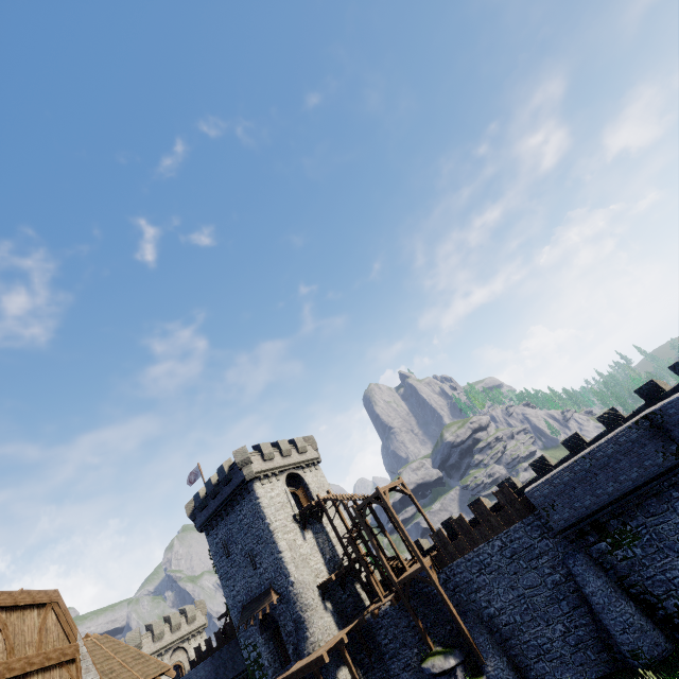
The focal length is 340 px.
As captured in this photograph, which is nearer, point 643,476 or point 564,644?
point 643,476

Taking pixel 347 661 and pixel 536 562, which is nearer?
pixel 536 562

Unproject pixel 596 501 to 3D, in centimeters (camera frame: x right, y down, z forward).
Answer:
(1482, 932, 1956)

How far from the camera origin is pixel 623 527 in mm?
19109

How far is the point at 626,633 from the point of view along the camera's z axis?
17.4m

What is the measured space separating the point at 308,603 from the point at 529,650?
15660 mm

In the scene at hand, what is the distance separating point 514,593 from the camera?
21812 mm

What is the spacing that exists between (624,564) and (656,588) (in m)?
1.47

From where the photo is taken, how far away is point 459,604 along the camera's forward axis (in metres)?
23.6

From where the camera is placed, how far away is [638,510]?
1883 centimetres

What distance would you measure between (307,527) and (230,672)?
16471mm

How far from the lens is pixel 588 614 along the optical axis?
64.2 ft

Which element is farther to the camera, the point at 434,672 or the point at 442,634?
the point at 442,634

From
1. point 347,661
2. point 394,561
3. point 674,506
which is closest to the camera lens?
point 674,506

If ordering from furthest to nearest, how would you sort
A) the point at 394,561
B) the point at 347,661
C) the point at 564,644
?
1. the point at 394,561
2. the point at 347,661
3. the point at 564,644

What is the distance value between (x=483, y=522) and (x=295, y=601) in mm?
16485

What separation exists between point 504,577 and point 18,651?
24528mm

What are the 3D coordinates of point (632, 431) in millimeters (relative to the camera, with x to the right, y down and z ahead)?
(16390, 5127, 18969)

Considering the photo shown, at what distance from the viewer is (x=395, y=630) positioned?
981 inches

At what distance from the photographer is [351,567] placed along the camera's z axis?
2955 cm

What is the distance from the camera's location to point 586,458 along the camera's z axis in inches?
790

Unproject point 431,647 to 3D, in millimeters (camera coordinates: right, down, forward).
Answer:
(6285, 21107, 23250)

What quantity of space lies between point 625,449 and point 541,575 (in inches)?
370
